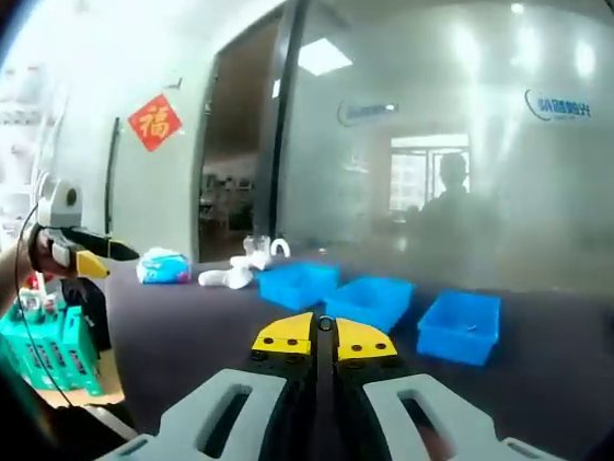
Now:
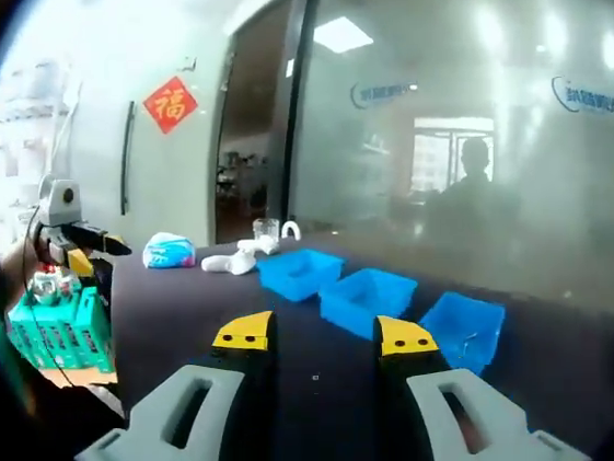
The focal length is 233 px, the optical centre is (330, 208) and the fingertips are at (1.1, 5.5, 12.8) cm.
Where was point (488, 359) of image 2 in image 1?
[491, 345]
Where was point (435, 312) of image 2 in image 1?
[435, 309]
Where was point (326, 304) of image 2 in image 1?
[332, 309]
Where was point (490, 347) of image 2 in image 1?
[492, 335]
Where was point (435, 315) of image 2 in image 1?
[435, 312]
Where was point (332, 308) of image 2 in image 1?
[340, 311]
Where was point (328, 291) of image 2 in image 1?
[332, 298]
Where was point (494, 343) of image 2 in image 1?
[494, 331]
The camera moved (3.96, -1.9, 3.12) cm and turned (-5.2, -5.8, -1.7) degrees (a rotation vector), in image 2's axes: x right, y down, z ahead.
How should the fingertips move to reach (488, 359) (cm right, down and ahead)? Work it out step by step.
In image 1: (491, 345)
Lens distortion: too large to triangulate
Depth ≈ 18.0 cm
Right of the camera ≈ 18.5 cm
Down from the camera ≈ 17.7 cm
Offset = (right, down, depth) - fingertips = (18.5, 17.7, 18.0) - (1.1, 5.5, 12.8) = (17.4, 12.2, 5.2) cm
Would closing now pinch that exact spot? no
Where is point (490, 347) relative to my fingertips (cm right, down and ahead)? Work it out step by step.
In image 1: (492, 335)
Lens distortion: too large to triangulate
Depth ≈ 20.2 cm
Right of the camera ≈ 20.3 cm
Down from the camera ≈ 17.7 cm
Offset = (right, down, depth) - fingertips = (20.3, 17.7, 20.2) - (1.1, 5.5, 12.8) = (19.2, 12.2, 7.4) cm
Would closing now pinch that exact spot? no
